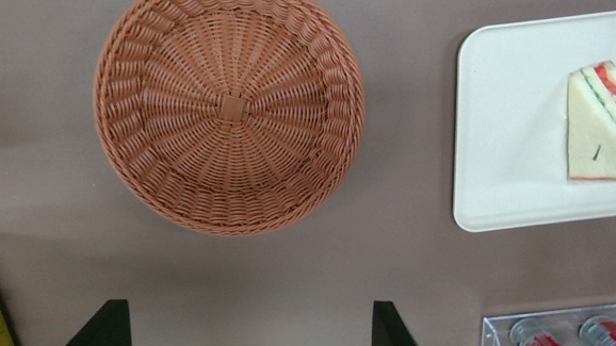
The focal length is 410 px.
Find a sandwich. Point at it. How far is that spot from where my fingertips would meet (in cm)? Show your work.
Where the fingertips would meet: pixel (254, 307), depth: about 16.3 cm
Sandwich: pixel (594, 126), depth: about 47.7 cm
Forward = object depth - fingertip depth = 47.7 - 16.3 = 31.4 cm
Right of the fingertips: about 37.1 cm
Down from the fingertips: about -10.9 cm
Total distance = sqrt(forward^2 + right^2 + down^2) = sqrt(31.4^2 + 37.1^2 + (-10.9)^2) = 49.8 cm
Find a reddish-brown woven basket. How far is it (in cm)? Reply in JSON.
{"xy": [230, 99], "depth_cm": 48.4}
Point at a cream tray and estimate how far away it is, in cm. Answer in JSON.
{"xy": [506, 126], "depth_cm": 51.8}
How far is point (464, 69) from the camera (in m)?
0.489
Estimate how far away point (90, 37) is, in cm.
46.7
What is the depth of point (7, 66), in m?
0.476
